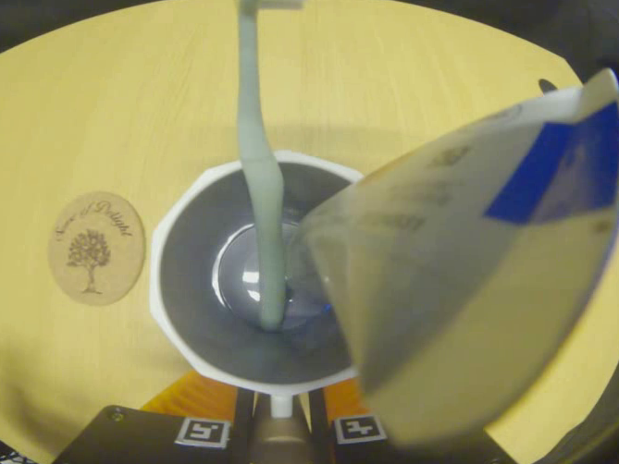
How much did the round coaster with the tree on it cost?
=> Can't tell from the photo.
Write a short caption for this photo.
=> Gripper at a cup of toothbrushing items
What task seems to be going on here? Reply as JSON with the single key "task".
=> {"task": "handling a cup that holds a toothbrush and a tube"}
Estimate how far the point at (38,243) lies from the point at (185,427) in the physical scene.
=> Approximately 22.1 centimetres
